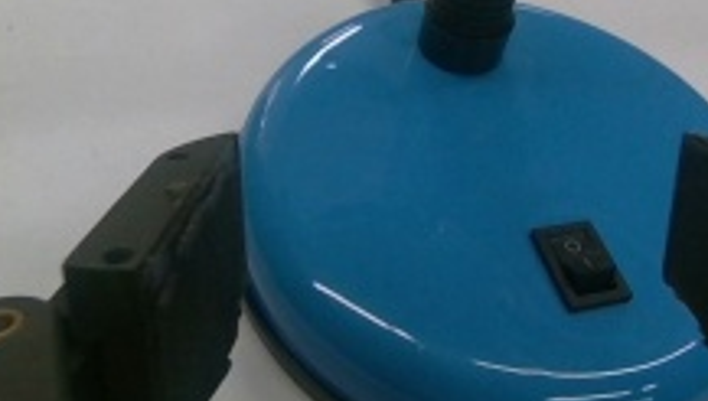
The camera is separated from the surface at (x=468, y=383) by 14 centimetres.
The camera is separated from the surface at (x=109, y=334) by 7 centimetres.
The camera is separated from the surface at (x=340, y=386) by 15 centimetres.
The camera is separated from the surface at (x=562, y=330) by 15 centimetres.
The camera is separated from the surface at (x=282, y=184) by 17 centimetres.
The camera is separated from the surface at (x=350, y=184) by 17 centimetres.
